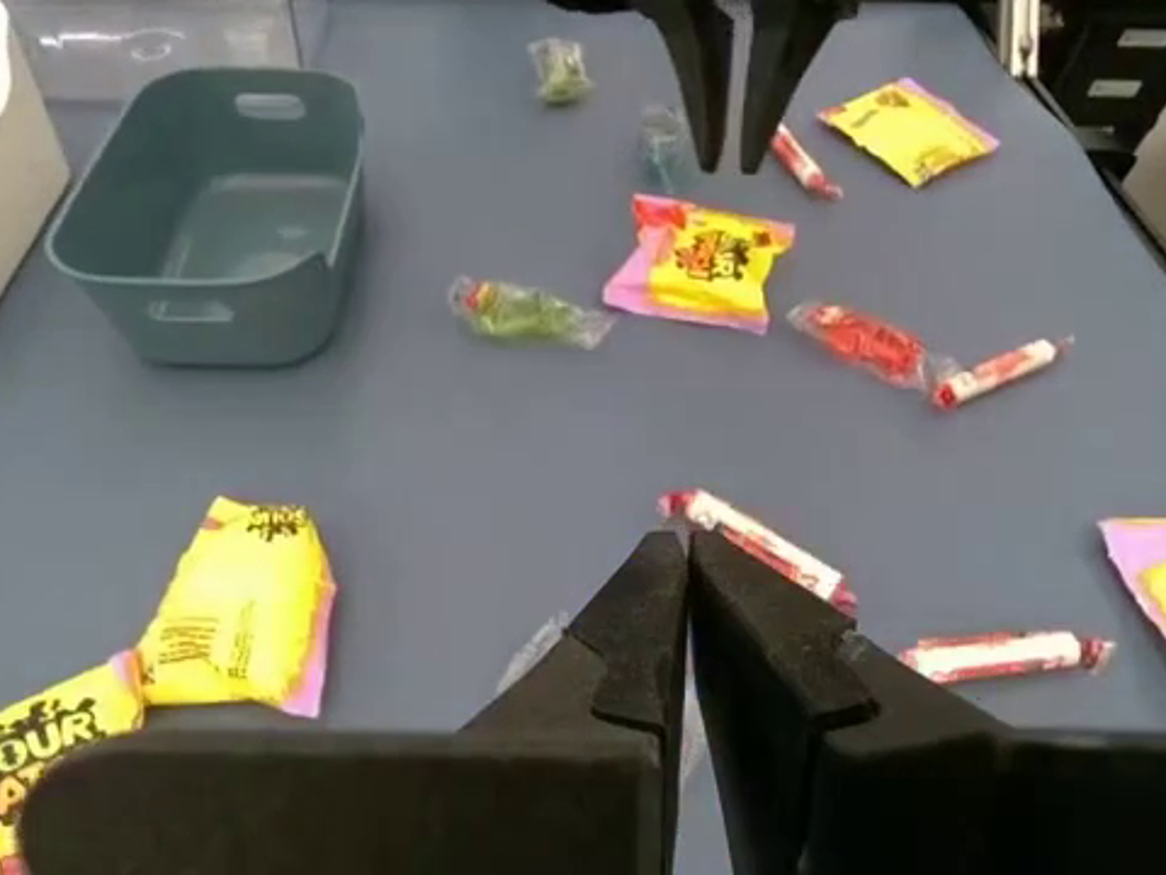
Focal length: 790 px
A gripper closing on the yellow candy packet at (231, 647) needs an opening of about fifty-six millimetres.
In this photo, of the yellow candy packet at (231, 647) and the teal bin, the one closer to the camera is the yellow candy packet.
